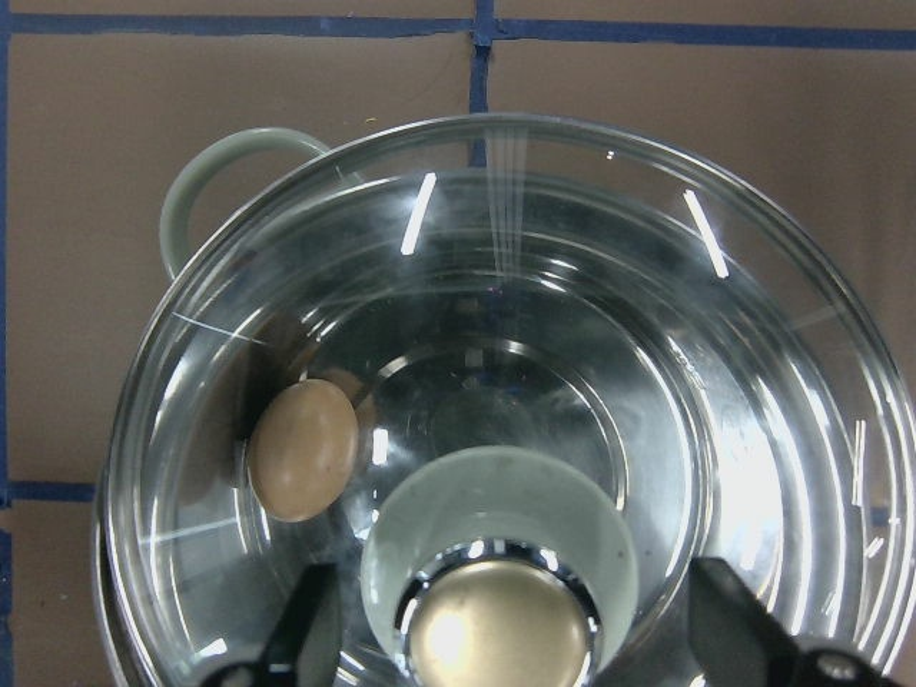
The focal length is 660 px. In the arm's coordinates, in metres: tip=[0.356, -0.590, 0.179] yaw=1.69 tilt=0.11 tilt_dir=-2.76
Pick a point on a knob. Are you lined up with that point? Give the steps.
Knob: pixel (494, 630)
Spot straight below the gripper: (511, 587)
Offset right in the picture ~ -0.005 m
Offset up in the picture ~ -0.007 m
Picture right, in the arm's axes = (cos(yaw), sin(yaw)) = (cos(1.69), sin(1.69)) = (-0.119, 0.993)
Picture up, in the arm's axes = (-sin(yaw), cos(yaw)) = (-0.993, -0.119)
Move = offset right * picture right + offset up * picture up = -0.005 * (-0.119, 0.993) + (-0.007) * (-0.993, -0.119) = (0.008, -0.004) m
Goal = tip + move = (0.356, -0.590) + (0.008, -0.004) = (0.364, -0.594) m
Length of the move = sqrt(0.008**2 + (-0.004)**2) = 0.009 m
Lined up (within 0.02 m)? 0.009 < 0.02, so yes
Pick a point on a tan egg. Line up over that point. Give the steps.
Tan egg: pixel (304, 451)
Spot straight below the gripper: (511, 587)
Offset right in the picture ~ -0.076 m
Offset up in the picture ~ 0.018 m
Picture right, in the arm's axes = (cos(yaw), sin(yaw)) = (cos(1.69), sin(1.69)) = (-0.119, 0.993)
Picture up, in the arm's axes = (-sin(yaw), cos(yaw)) = (-0.993, -0.119)
Move = offset right * picture right + offset up * picture up = -0.076 * (-0.119, 0.993) + 0.018 * (-0.993, -0.119) = (-0.009, -0.078) m
Goal = tip + move = (0.356, -0.590) + (-0.009, -0.078) = (0.347, -0.668) m
Length of the move = sqrt((-0.009)**2 + (-0.078)**2) = 0.079 m
Lined up before moving (within 0.02 m)? 0.079 >= 0.02, so no
